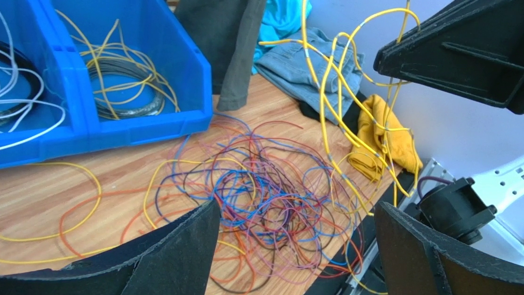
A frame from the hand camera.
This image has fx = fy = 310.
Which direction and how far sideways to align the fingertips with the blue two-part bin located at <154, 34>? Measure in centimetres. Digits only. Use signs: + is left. +22.1
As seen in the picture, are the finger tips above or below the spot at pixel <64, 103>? below
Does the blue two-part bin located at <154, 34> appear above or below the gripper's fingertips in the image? above
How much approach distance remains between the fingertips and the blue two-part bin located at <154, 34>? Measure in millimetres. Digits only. 374
